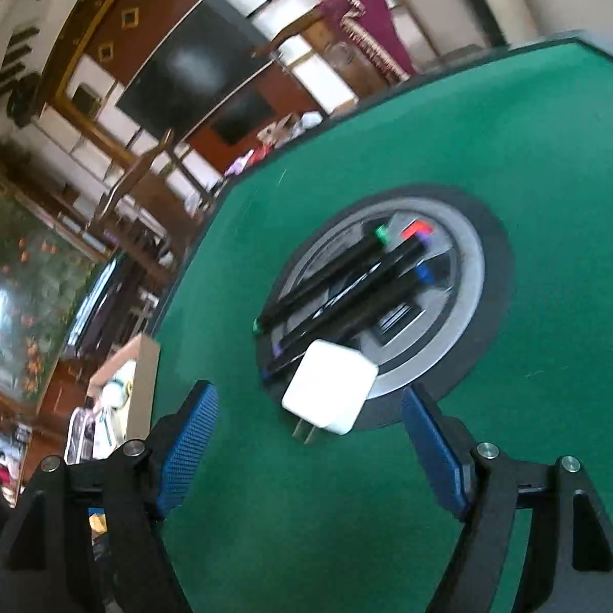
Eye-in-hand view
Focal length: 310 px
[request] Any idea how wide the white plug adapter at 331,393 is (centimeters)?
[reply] About 5 cm.
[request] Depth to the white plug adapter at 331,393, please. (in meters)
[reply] Depth: 0.17 m.
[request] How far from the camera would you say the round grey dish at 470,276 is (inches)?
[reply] 7 in from the camera.
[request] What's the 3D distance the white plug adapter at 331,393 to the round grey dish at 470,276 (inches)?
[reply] approx 5 in
